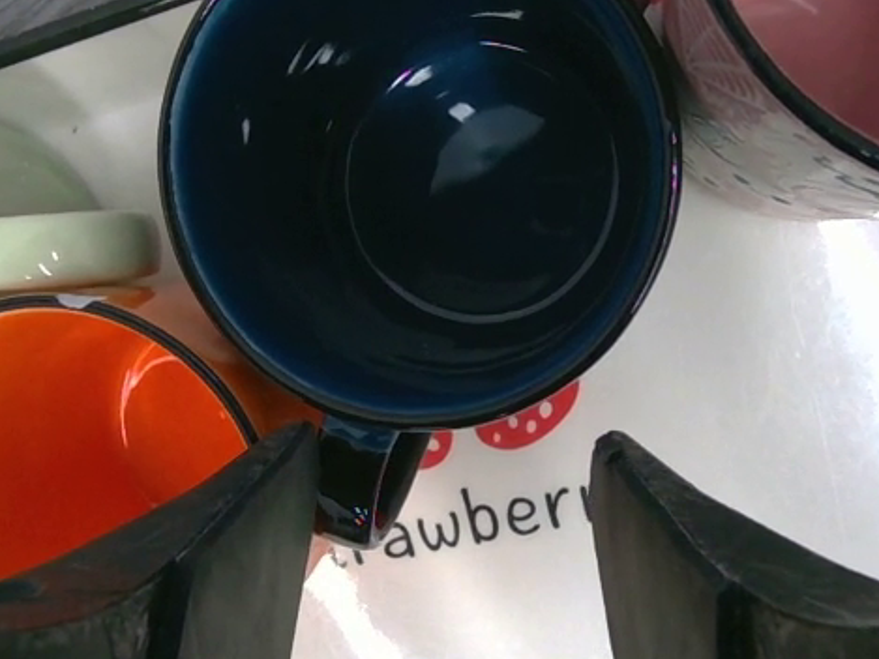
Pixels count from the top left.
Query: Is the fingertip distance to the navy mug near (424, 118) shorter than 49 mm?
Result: Nope
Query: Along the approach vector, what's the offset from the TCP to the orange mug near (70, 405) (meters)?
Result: 0.042 m
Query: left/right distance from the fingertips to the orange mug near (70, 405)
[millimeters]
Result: Left by 100 mm
